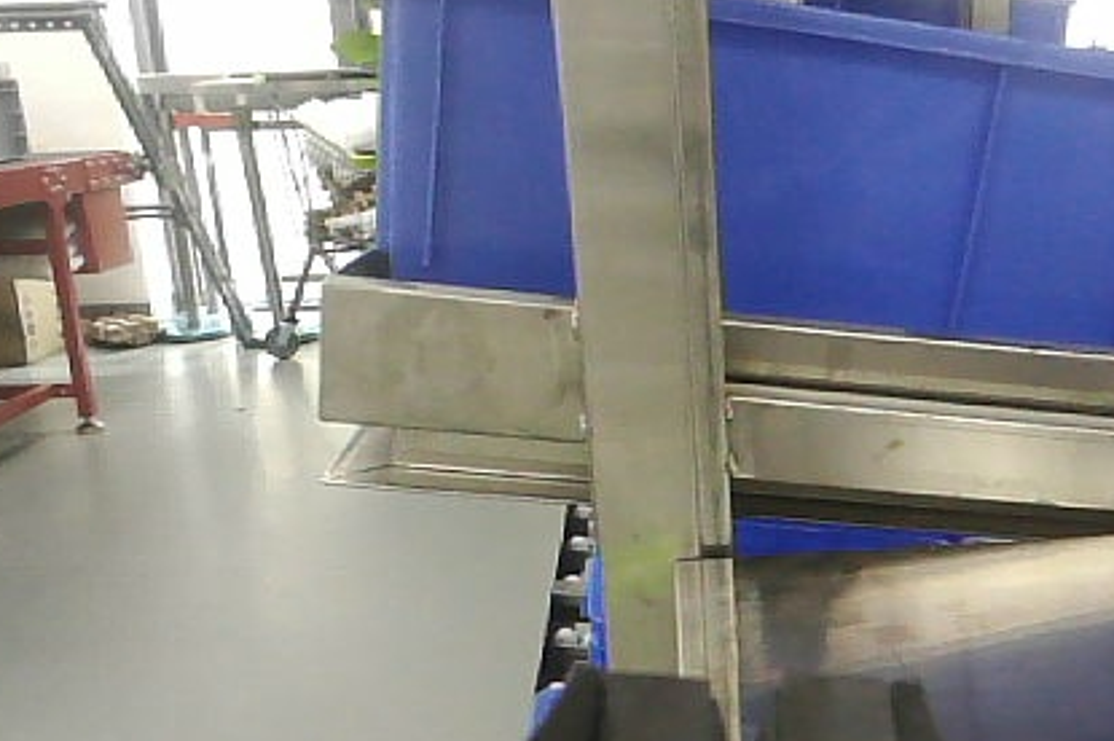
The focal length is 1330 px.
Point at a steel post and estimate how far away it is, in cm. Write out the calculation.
Pixel: (640, 293)
Edges: (578, 280), (717, 273)
Apparent span = sqrt((717 - 578)**2 + (280 - 273)**2) = 139 px
True span ~ 6.0 cm
Depth = focal length * true span / apparent span = 1330 * 6.0 / 139 = 57.4 cm
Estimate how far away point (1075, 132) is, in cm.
69.4
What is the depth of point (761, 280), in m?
0.71
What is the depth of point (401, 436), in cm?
66.6
